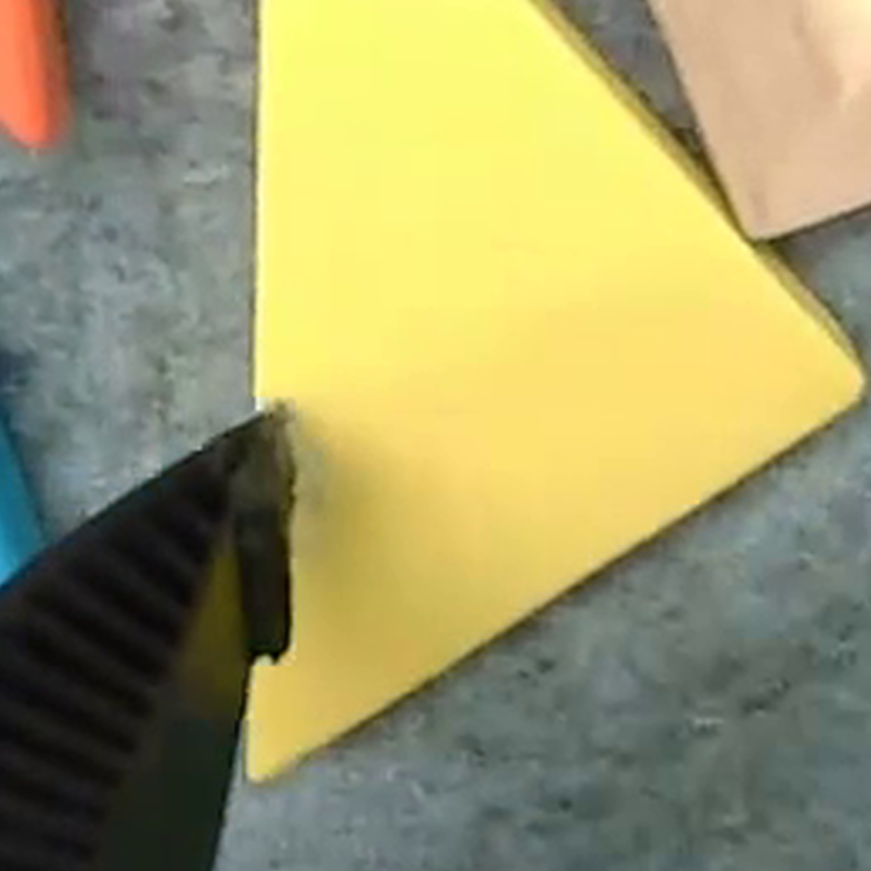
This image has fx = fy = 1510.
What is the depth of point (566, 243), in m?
0.115
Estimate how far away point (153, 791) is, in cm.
9.2
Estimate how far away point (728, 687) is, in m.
0.146
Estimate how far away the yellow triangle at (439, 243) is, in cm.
11.8
